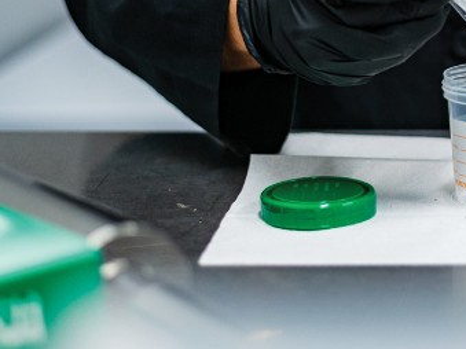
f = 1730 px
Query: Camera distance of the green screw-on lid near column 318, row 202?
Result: 100.3 centimeters
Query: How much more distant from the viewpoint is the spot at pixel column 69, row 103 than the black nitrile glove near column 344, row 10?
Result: 57.5 centimeters
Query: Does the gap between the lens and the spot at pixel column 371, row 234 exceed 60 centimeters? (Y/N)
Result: Y
